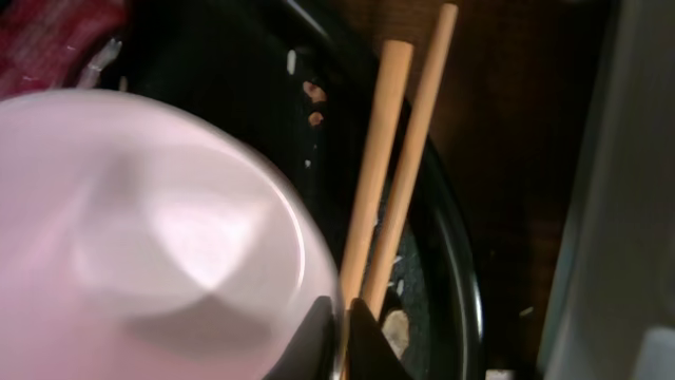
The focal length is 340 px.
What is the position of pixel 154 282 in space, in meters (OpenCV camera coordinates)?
(-0.073, 0.038, 0.139)

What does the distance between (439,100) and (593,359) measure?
0.300ft

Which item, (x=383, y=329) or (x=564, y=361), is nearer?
(x=564, y=361)

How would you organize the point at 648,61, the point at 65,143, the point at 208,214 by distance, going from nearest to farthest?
1. the point at 648,61
2. the point at 65,143
3. the point at 208,214

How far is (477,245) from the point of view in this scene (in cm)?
13.6

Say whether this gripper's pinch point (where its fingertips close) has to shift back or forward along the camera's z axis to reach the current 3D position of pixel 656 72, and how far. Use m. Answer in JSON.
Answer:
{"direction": "back", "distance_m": 0.018}

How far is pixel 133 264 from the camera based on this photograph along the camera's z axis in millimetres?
136

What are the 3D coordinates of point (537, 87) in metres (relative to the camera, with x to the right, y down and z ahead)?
(0.072, -0.036, 0.121)

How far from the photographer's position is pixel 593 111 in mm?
121

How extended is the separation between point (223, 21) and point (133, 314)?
118mm

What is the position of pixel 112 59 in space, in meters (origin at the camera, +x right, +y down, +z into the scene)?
(-0.074, -0.043, 0.114)

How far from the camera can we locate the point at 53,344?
0.120 metres

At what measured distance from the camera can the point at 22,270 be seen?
11.5 centimetres

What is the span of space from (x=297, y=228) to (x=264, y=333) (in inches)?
1.90

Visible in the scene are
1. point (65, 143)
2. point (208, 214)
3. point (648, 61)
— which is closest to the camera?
point (648, 61)

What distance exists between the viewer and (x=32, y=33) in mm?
109

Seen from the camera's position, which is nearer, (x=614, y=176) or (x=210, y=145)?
(x=614, y=176)

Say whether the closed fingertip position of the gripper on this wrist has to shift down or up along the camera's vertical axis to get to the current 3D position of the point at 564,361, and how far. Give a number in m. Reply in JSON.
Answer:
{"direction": "down", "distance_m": 0.019}

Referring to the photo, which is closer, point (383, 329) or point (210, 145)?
point (210, 145)

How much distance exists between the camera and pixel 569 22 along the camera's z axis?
115mm

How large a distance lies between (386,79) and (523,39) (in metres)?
0.057

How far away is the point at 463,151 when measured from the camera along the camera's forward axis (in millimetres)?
127

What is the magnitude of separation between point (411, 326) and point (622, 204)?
0.283 ft

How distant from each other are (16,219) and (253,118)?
8.3 centimetres

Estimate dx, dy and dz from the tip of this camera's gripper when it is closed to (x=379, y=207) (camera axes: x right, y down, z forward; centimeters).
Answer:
(1.6, -2.8, 2.8)

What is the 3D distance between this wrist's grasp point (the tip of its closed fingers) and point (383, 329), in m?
0.053

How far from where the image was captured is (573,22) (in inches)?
4.54
